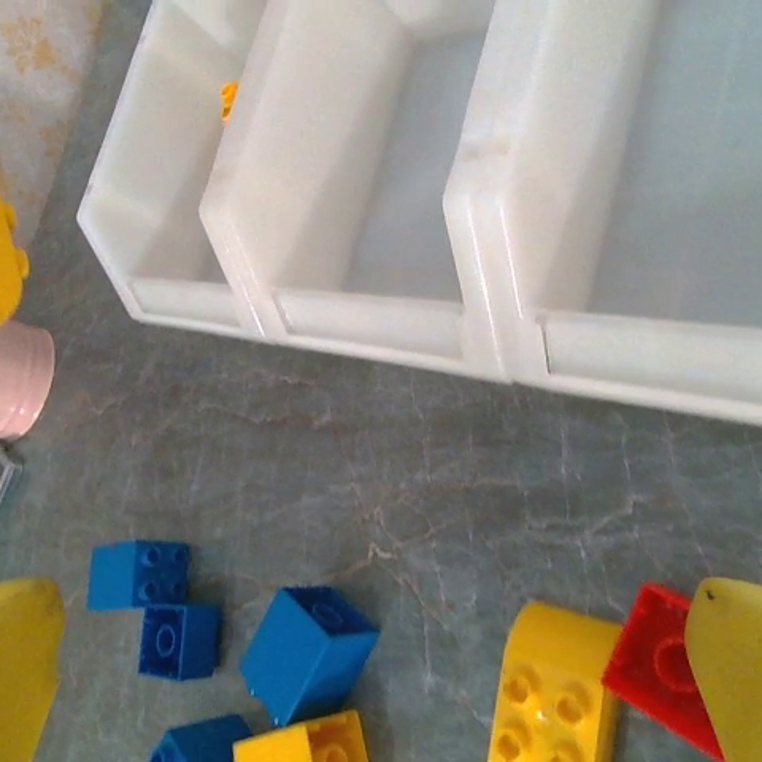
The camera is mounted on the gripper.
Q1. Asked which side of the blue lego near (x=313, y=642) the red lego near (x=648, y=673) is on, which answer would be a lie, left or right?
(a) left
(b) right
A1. a

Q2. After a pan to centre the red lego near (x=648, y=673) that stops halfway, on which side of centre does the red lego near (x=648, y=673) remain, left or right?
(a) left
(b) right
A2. b

